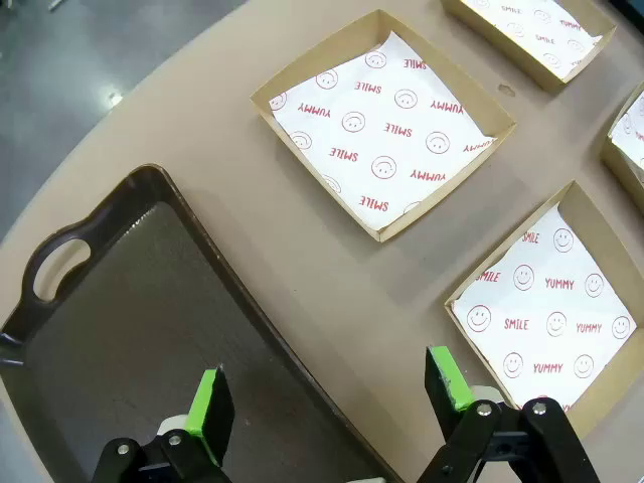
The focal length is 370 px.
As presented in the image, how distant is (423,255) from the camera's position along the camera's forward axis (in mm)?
242

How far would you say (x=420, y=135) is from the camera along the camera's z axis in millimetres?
254

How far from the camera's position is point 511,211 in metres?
0.238

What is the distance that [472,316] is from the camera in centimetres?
23.1

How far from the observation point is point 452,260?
23.9cm

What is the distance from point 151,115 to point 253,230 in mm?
155

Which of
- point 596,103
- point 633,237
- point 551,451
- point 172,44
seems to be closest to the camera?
point 551,451

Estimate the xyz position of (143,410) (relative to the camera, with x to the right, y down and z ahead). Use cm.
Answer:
(-14.1, 13.0, 24.5)

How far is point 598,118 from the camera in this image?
0.239 metres

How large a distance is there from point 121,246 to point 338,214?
180 millimetres

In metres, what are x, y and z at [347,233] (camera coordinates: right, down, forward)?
(0.018, -0.008, 0.251)

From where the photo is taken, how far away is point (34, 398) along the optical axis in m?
0.260

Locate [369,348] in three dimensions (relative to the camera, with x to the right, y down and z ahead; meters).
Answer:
(0.032, 0.069, 0.237)

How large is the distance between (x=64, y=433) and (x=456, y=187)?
0.406 m

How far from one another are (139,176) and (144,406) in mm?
183

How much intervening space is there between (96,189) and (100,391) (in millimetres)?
181

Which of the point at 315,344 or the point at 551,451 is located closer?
the point at 551,451

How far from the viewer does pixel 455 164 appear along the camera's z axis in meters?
0.248

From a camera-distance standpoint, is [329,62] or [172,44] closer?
[329,62]

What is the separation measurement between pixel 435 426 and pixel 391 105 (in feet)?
0.775

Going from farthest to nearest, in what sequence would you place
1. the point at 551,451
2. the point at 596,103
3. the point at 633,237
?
the point at 596,103 > the point at 633,237 > the point at 551,451

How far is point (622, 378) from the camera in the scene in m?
0.204

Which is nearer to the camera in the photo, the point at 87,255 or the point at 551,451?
the point at 551,451
